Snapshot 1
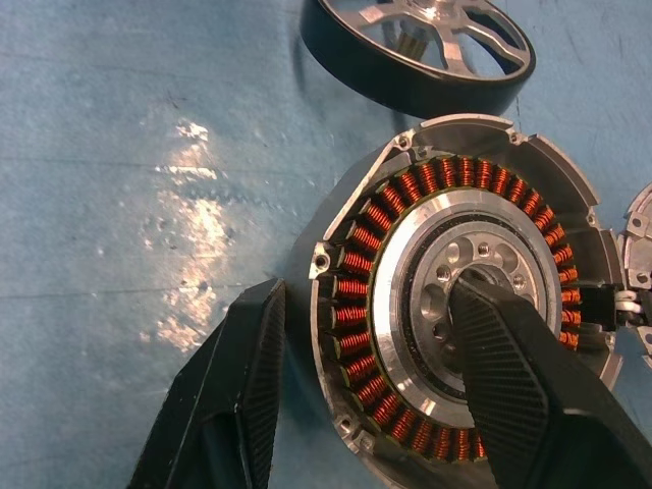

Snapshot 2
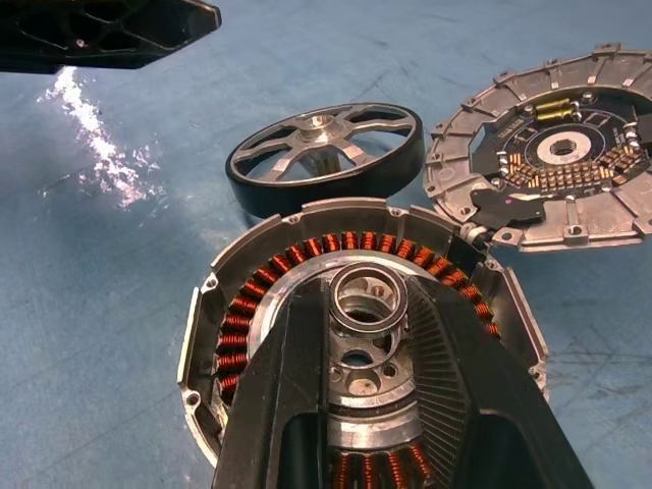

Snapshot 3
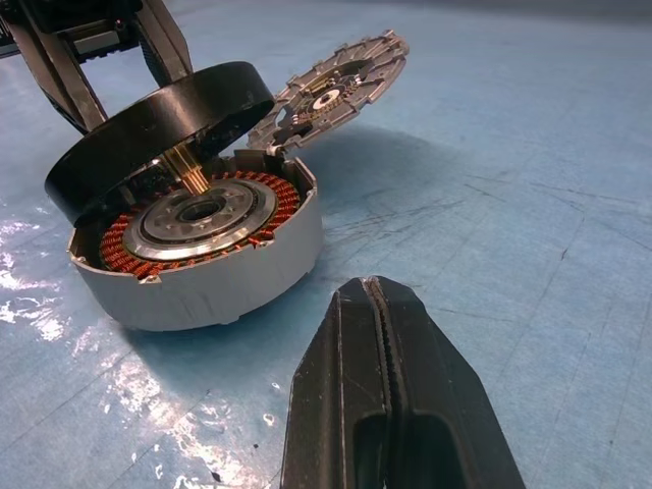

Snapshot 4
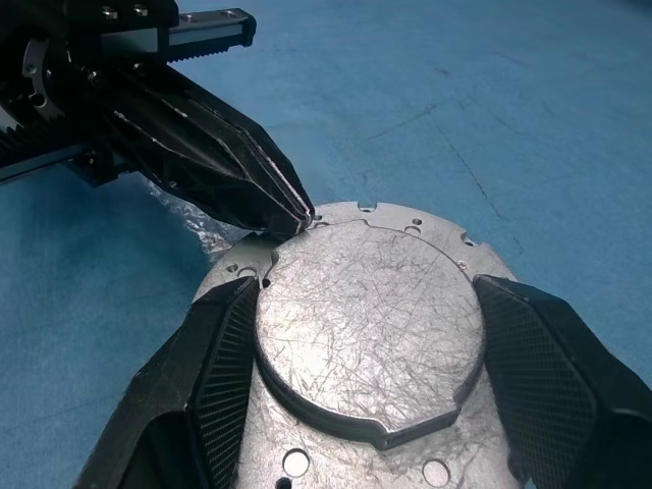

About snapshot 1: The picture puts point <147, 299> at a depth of 0.106 m.
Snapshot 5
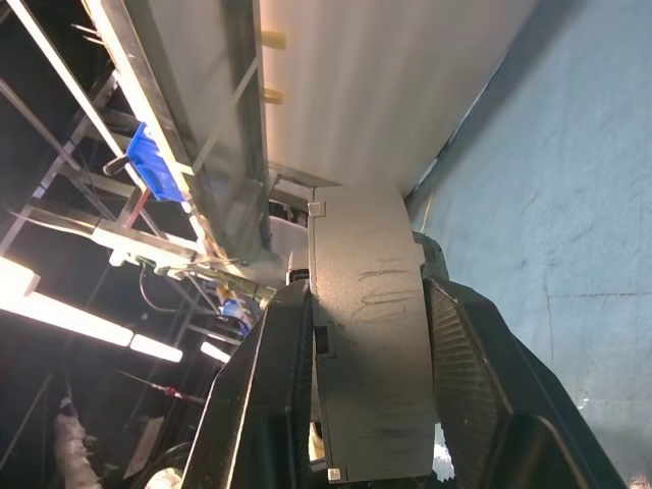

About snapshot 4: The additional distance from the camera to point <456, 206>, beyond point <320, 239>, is 0.073 m.
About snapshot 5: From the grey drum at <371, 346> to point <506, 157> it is 0.513 m.
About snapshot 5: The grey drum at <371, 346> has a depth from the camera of 0.086 m.
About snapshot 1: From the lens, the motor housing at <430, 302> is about 0.107 m away.
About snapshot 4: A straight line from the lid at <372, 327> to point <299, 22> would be 0.292 m long.
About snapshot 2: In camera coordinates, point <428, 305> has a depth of 0.083 m.
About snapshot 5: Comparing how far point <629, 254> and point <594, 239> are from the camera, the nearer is point <629, 254>.
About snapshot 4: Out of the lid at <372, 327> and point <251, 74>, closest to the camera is the lid at <372, 327>.
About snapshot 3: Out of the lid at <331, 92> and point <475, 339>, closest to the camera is point <475, 339>.
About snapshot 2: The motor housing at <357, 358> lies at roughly 0.099 m from the camera.
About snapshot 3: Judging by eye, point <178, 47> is 0.170 m from the camera.
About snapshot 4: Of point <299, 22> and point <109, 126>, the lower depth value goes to point <109, 126>.
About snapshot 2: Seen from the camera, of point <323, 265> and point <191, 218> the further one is point <191, 218>.
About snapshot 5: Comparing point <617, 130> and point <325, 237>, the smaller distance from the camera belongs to point <325, 237>.
